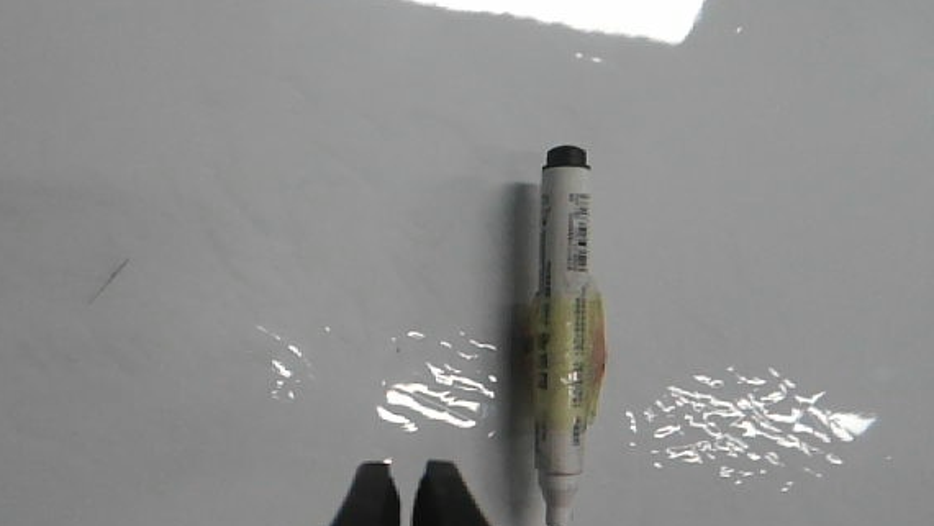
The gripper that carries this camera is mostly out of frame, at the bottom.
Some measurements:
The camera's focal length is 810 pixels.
1. How far sideways must you move the gripper to be aligned with the short dark stroke at column 108, row 279 in centimeters? Reply in plain English.
Just about 9.0 centimeters to the left.
2. What depth would a depth sensor at the camera report for the short dark stroke at column 108, row 279 in centimeters? Reply in plain English.
It's about 24.9 centimeters away.
